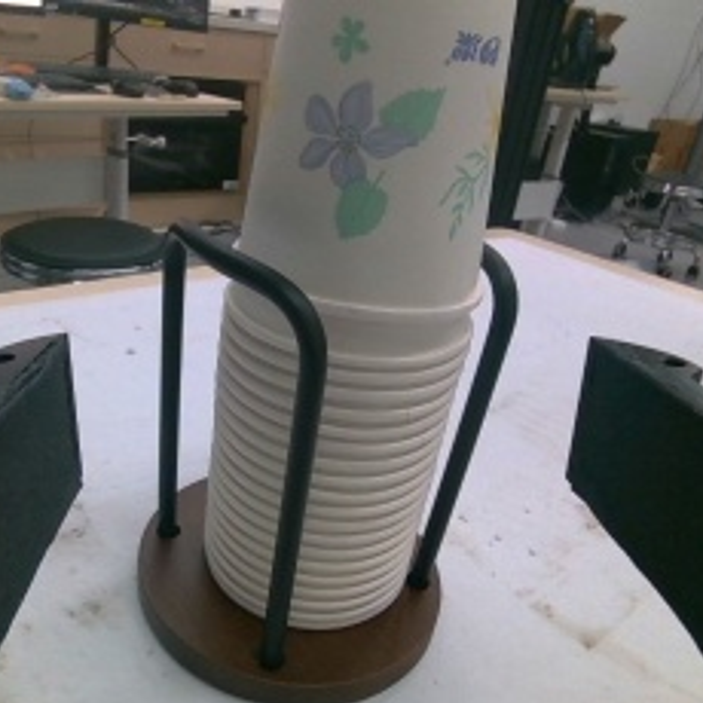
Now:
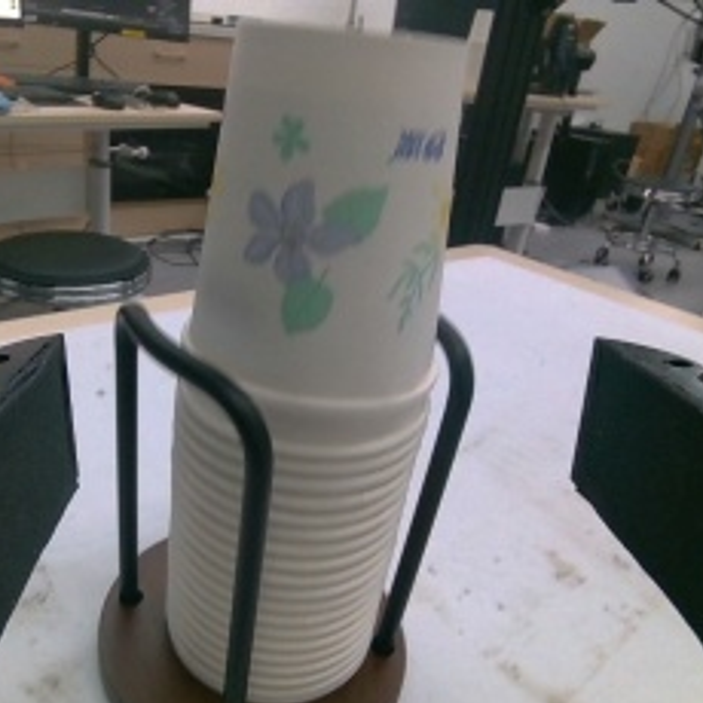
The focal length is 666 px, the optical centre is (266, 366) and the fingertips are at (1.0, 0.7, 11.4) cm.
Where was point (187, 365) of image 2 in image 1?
[243, 265]
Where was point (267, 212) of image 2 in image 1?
[324, 116]
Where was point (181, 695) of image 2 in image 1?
[221, 618]
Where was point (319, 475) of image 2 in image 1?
[368, 386]
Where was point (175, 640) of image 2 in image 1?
[215, 568]
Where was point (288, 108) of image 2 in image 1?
[348, 11]
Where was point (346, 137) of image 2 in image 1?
[405, 37]
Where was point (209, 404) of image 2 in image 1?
[262, 309]
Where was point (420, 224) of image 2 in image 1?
[474, 130]
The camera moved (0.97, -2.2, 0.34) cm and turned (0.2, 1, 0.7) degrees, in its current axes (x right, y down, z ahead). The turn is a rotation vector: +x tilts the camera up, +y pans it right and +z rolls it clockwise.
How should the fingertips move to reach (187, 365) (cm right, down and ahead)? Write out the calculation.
Same point in image 1: (243, 265)
Lens distortion: small
Corrected for the turn = (243, 265) rotated by (-0.2, -1, -0.7) degrees = (230, 268)
Shift in y = 268 - 365 = -97 px
Pixels from centre = 268 - 366 = -98 px
Depth = (focal length * move down - pixels from centre * move ahead) / shift = (666 * (-2.2) - (-98) * 0.34) / (-97) = (-1465.2 - (-33.32)) / (-97) = -1431.88 / (-97) = 14.8 cm
Right of the camera = (x - centre x) * depth / focal length = (187 - 266) * 14.8 / 666 = -1.8 cm
Down from the camera = (y - centre y) * depth / focal length = (365 - 366) * 14.8 / 666 = 0.0 cm
From the fingertips = (right, down, depth) - fingertips = (-1.8, 0.0, 14.8) - (1.0, 0.7, 11.4) = (-2.8, -0.7, 3.4) cm
Between the fingers? no
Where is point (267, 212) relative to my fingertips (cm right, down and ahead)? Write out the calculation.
Same point in image 1: (324, 116)
Lens distortion: small
Corrected for the turn = (324, 116) rotated by (-0.2, -1, -0.7) degrees = (309, 118)
Shift in y = 118 - 212 = -94 px
Pixels from centre = 118 - 366 = -248 px
Depth = (focal length * move down - pixels from centre * move ahead) / shift = (666 * (-2.2) - (-248) * 0.34) / (-94) = (-1465.2 - (-84.32)) / (-94) = -1380.88 / (-94) = 14.7 cm
Right of the camera = (x - centre x) * depth / focal length = (267 - 266) * 14.7 / 666 = 0.0 cm
Down from the camera = (y - centre y) * depth / focal length = (212 - 366) * 14.7 / 666 = -3.4 cm
From the fingertips = (right, down, depth) - fingertips = (0.0, -3.4, 14.7) - (1.0, 0.7, 11.4) = (-1.0, -4.1, 3.3) cm
Between the fingers? no
